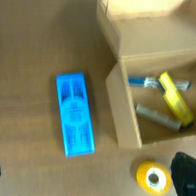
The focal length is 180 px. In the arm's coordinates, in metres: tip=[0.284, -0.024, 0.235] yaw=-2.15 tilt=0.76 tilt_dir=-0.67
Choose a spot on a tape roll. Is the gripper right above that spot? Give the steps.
Tape roll: pixel (153, 176)
Where the gripper would land: (75, 155)
Error right in the image ≈ 0.148 m
Error up in the image ≈ -0.037 m
Image right, in the arm's axes = (cos(yaw), sin(yaw)) = (cos(-2.15), sin(-2.15)) = (-0.547, -0.837)
Image up, in the arm's axes = (-sin(yaw), cos(yaw)) = (0.837, -0.547)
Move = error right × image right + error up × image up = 0.148 × (-0.547, -0.837) + (-0.037) × (0.837, -0.547) = (-0.112, -0.104) m
New position = tip + move = (0.284, -0.024) + (-0.112, -0.104) = (0.172, -0.128) m
Distance to move = √((-0.112)² + (-0.104)²) = 0.153 m
Lined up (within 0.02 m)? 0.153 ≥ 0.02, so no
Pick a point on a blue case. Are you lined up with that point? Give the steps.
Blue case: pixel (75, 113)
Where the gripper would land: (75, 155)
Error right in the image ≈ -0.002 m
Error up in the image ≈ 0.070 m
Image right, in the arm's axes = (cos(yaw), sin(yaw)) = (cos(-2.15), sin(-2.15)) = (-0.547, -0.837)
Image up, in the arm's axes = (-sin(yaw), cos(yaw)) = (0.837, -0.547)
Move = error right × image right + error up × image up = -0.002 × (-0.547, -0.837) + 0.070 × (0.837, -0.547) = (0.060, -0.037) m
New position = tip + move = (0.284, -0.024) + (0.060, -0.037) = (0.344, -0.061) m
Distance to move = √(0.060² + (-0.037)²) = 0.070 m
Lined up (within 0.02 m)? 0.070 ≥ 0.02, so no
